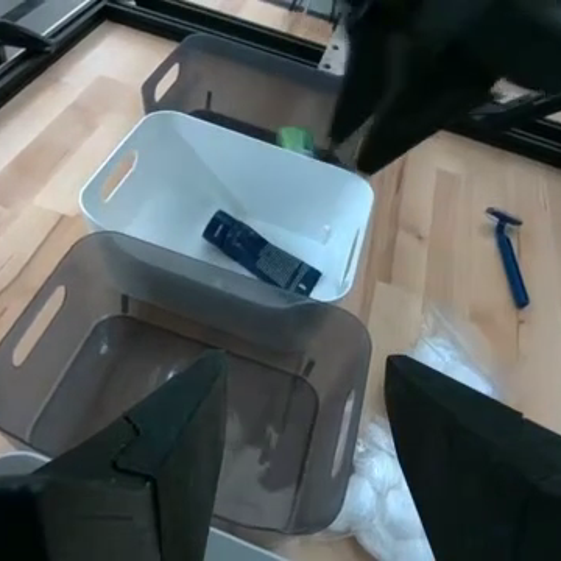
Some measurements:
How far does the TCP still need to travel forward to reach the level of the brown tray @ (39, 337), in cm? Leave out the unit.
17.5
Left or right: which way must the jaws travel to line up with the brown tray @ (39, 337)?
left
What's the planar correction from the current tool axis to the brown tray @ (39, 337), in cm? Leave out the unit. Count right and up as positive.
[-14.3, -7.7]
